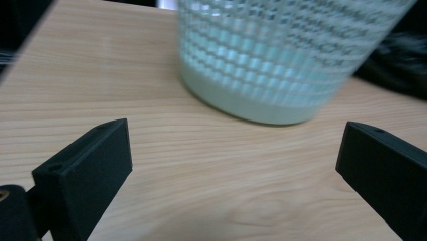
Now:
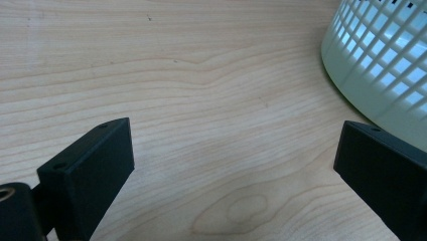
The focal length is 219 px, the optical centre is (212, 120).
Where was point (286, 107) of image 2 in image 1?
[297, 140]
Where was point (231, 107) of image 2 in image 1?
[253, 136]
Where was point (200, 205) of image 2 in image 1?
[234, 202]
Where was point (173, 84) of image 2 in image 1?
[208, 116]
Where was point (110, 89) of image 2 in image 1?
[160, 115]
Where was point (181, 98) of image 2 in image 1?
[214, 126]
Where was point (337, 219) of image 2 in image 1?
[345, 225]
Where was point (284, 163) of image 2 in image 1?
[298, 179]
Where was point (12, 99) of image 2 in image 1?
[90, 115]
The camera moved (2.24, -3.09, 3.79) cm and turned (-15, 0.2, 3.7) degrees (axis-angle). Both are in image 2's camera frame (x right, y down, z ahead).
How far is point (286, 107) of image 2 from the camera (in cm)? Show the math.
In image 1: (297, 140)
Lens distortion: small
Without the rotation = (297, 140) rotated by (15, -0.2, -3.7) degrees = (297, 77)
Shift in y = 77 - 107 = -30 px
Pixels from centre = 77 - 120 = -43 px
Depth = (focal length * move down - pixels from centre * move ahead) / shift = (219 * (-3.09) - (-43) * 3.79) / (-30) = (-676.71 - (-162.97)) / (-30) = -513.74 / (-30) = 17.1 cm
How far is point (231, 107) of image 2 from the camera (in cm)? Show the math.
In image 1: (253, 136)
Lens distortion: small
Without the rotation = (253, 136) rotated by (15, -0.2, -3.7) degrees = (252, 75)
Shift in y = 75 - 107 = -32 px
Pixels from centre = 75 - 120 = -45 px
Depth = (focal length * move down - pixels from centre * move ahead) / shift = (219 * (-3.09) - (-45) * 3.79) / (-32) = (-676.71 - (-170.55)) / (-32) = -506.16 / (-32) = 15.8 cm
